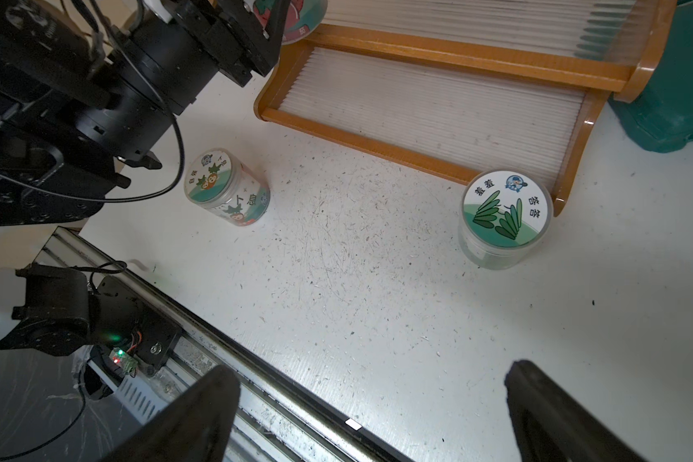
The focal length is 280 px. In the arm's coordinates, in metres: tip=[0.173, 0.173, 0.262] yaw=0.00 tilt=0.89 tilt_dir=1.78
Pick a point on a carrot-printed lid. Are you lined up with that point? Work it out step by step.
Carrot-printed lid: at (222, 183)
Where the gripper would land if it went straight down: (423, 359)
Gap right in the image ≈ -0.251 m
Gap up in the image ≈ 0.204 m
Image right, in the arm's axes = (cos(yaw), sin(yaw)) = (cos(0.00), sin(0.00)) = (1.000, 0.000)
Image up, in the arm's axes = (-sin(yaw), cos(yaw)) = (0.000, 1.000)
Move = gap right × image right + gap up × image up = -0.251 × (1.000, 0.000) + 0.204 × (0.000, 1.000) = (-0.251, 0.204) m
Target = tip + move = (0.173, 0.173) + (-0.251, 0.204) = (-0.078, 0.377) m
Distance to move = √((-0.251)² + 0.204²) = 0.323 m
Lined up (within 0.02 m)? 0.323 ≥ 0.02, so no
